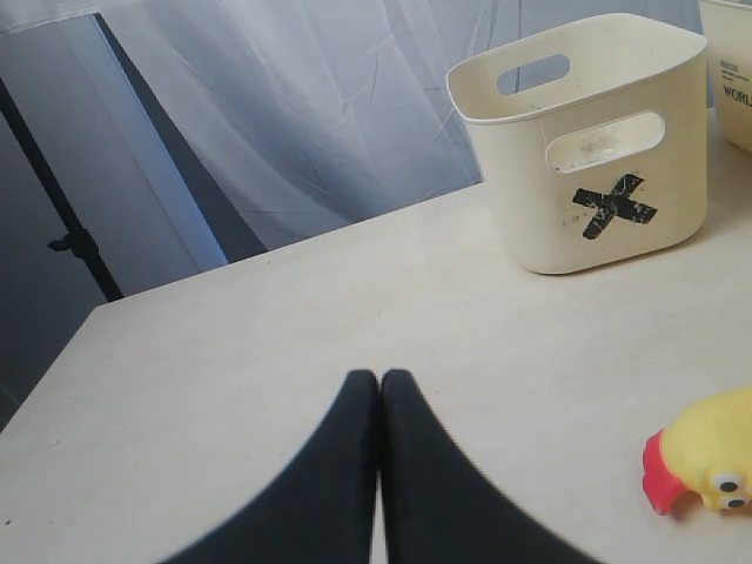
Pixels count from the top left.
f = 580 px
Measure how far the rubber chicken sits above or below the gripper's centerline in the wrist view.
That's 4.3 inches down, gripper frame.
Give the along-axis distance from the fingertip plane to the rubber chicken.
Something like 4.7 inches.
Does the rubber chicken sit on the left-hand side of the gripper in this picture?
no
